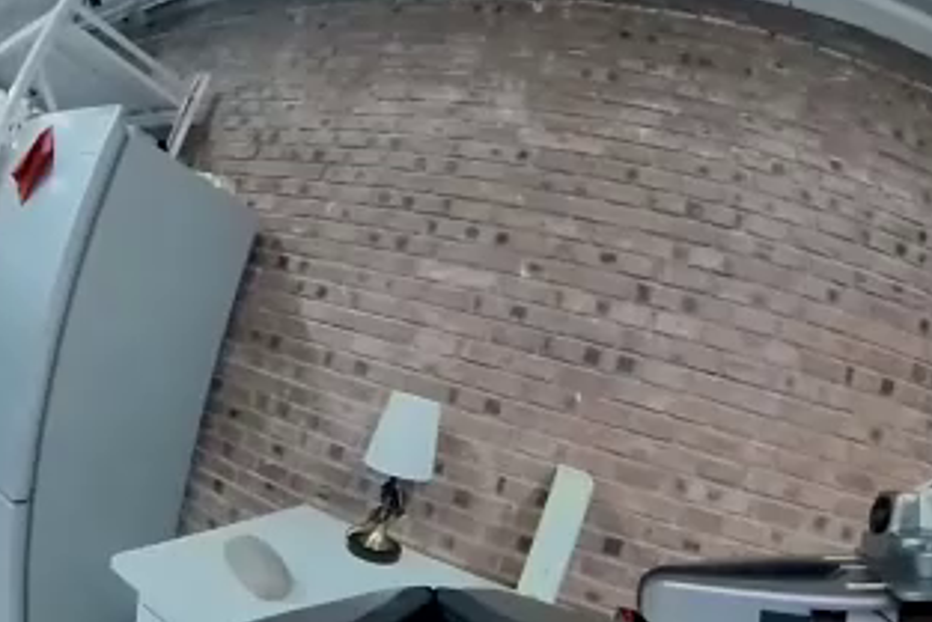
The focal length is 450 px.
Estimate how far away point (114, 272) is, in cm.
85.3
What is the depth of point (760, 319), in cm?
94.0
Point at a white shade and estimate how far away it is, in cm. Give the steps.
Position in the image: (406, 433)
Edge pixels: (395, 477), (415, 397)
Span in the image = √((415 - 395)² + (477 - 397)²) = 82 px
True span ≈ 18.0 cm
Distance = focal length · true span / span in the image = 450 · 18.0 / 82 = 98.8 cm
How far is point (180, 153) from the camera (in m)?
1.48
